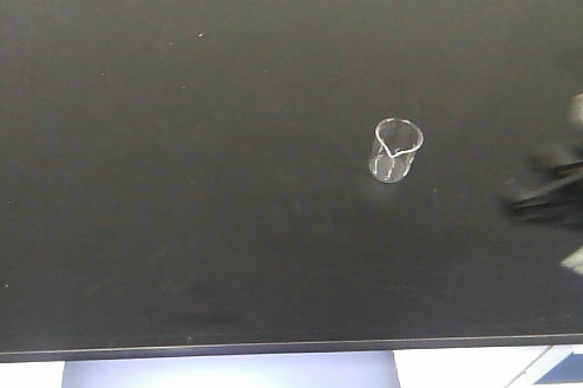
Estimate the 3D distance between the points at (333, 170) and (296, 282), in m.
0.145
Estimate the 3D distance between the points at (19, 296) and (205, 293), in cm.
17.8
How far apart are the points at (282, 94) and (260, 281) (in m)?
0.261
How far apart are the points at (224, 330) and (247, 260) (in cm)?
7.6
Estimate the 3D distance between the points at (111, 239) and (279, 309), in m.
0.183
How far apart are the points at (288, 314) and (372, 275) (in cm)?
9.4
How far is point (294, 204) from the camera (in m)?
0.623
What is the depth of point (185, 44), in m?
0.794
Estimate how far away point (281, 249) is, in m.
0.587
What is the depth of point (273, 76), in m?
0.758
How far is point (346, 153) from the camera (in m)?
0.665
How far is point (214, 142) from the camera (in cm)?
68.5
